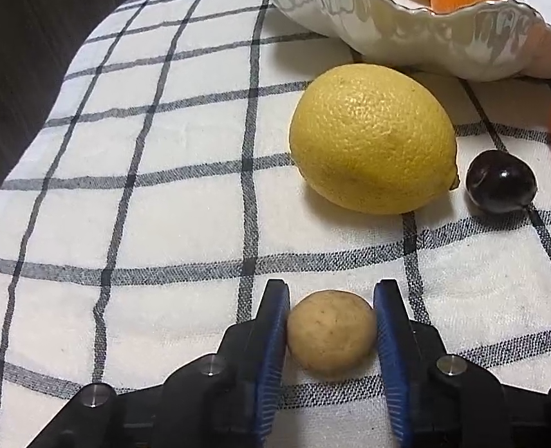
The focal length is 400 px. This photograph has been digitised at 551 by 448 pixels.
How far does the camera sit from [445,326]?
0.408 feet

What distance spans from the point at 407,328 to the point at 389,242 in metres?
0.063

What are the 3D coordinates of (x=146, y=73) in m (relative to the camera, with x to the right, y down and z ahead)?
(-0.091, -0.100, 0.247)

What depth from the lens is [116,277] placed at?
161mm

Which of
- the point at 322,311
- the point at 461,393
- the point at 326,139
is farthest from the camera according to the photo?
the point at 326,139

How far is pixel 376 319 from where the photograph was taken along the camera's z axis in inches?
4.22

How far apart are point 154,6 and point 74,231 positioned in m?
0.241

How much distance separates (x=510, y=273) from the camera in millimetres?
129

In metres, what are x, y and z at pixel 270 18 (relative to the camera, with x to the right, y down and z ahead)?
(-0.007, -0.147, 0.260)

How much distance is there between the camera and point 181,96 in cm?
22.3

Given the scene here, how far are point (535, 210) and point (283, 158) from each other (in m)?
0.115

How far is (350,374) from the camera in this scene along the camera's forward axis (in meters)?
0.122

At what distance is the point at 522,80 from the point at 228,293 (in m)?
0.196

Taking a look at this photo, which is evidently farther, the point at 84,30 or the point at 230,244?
the point at 84,30

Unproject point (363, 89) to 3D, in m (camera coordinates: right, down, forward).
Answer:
(0.028, -0.044, 0.123)

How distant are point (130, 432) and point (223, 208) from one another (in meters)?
0.115

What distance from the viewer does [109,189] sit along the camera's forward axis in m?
0.191

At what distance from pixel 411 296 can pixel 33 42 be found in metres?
1.128

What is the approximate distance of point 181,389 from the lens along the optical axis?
70mm

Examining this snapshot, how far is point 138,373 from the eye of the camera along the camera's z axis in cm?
13.5

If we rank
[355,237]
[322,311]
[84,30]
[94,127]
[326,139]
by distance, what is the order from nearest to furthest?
[322,311], [326,139], [355,237], [94,127], [84,30]

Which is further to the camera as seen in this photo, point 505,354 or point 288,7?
point 288,7

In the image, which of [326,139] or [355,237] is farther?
[355,237]
